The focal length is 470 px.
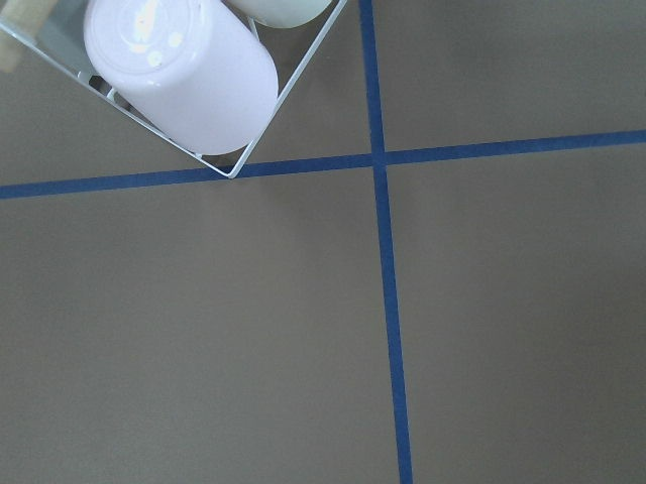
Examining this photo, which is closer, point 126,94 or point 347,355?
point 126,94

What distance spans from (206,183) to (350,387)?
189 mm

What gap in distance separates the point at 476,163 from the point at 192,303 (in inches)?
9.37

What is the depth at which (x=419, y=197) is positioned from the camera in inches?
13.86

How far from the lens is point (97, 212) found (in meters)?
0.354

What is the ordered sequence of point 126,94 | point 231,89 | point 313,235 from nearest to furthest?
point 126,94 → point 231,89 → point 313,235

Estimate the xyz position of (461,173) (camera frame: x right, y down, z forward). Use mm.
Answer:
(103, -53, 351)

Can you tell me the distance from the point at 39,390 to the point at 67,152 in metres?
0.182

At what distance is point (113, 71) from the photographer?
193 millimetres

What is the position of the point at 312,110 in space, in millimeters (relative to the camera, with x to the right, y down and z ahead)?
(-8, -101, 352)

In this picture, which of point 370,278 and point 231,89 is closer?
point 231,89

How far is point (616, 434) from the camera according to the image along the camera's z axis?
353 mm

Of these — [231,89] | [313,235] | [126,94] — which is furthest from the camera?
[313,235]

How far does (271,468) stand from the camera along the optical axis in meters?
0.356

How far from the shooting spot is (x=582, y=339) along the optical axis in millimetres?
352

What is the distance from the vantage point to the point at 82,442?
1.170 ft

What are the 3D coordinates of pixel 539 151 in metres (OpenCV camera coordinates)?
(0.161, -0.070, 0.351)

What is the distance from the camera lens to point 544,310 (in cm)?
35.2

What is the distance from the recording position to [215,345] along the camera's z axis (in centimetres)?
35.5

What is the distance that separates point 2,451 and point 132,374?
0.118 metres

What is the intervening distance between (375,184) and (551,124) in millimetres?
138

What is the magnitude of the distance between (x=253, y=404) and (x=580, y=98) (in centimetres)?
33.7

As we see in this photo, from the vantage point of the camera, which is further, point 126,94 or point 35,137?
point 35,137
